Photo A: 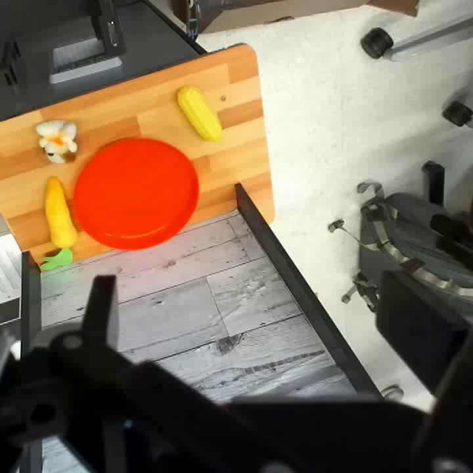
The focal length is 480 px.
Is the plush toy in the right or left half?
left
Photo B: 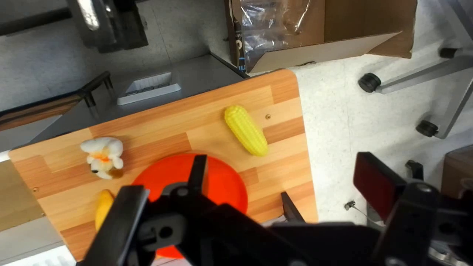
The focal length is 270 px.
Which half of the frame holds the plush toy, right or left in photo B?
left
